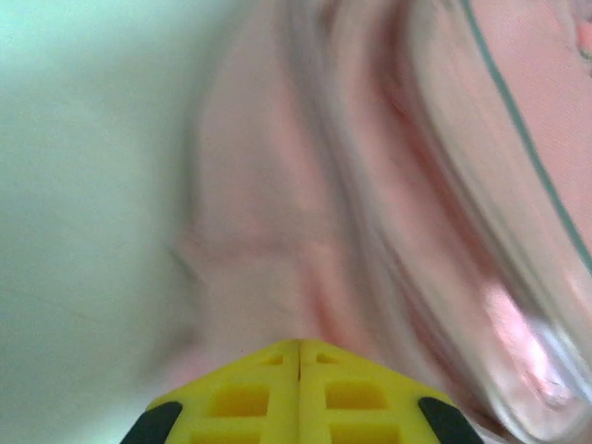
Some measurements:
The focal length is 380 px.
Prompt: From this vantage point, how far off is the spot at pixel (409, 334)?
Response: around 15.1cm

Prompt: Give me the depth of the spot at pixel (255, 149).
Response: around 14.4cm

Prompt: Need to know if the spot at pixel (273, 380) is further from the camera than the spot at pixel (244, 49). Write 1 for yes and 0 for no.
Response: 0

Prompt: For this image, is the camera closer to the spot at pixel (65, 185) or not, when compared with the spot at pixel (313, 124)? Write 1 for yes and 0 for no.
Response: 1

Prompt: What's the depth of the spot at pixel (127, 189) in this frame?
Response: around 13.1cm

